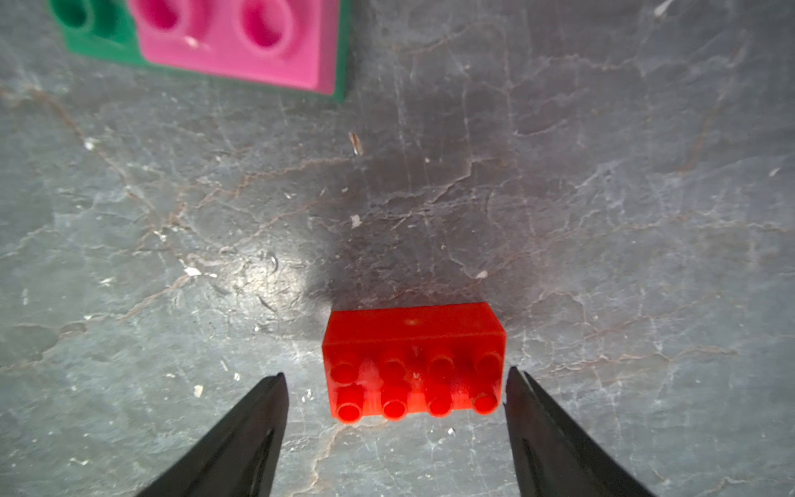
Input: Taking error as where the robot ended minus where it should be, in image x increasing rightward: if it should be at the short pink brick located at (269, 42) but ended at the green brick located at (97, 28), is the error negative or positive?
Output: negative
Input: Using only one horizontal arrow key, which one, right or left, walks a crosshair from the short pink brick located at (269, 42) onto the green brick located at (97, 28)?
Output: left
